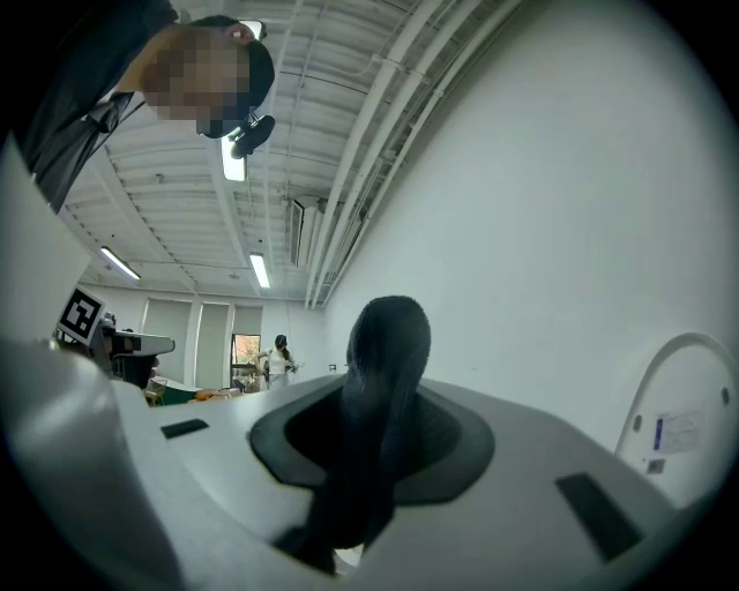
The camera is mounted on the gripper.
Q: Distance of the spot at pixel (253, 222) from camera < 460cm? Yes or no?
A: yes
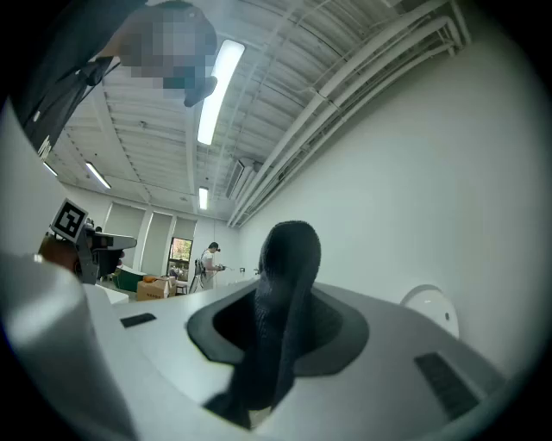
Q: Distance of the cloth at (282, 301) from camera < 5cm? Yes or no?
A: no
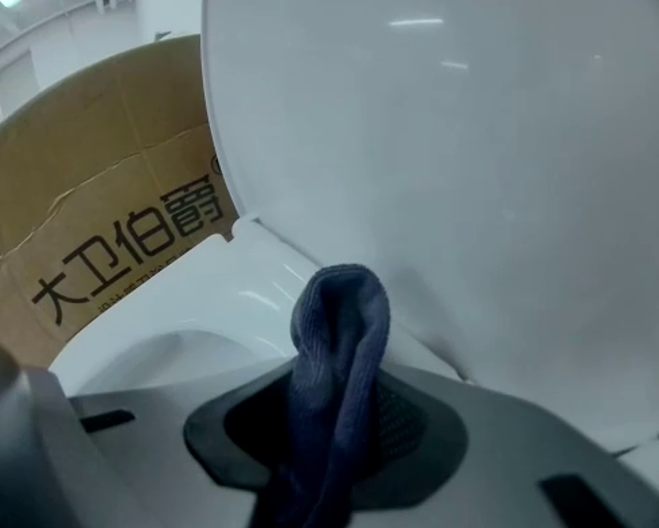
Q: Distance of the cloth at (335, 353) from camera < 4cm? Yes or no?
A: no
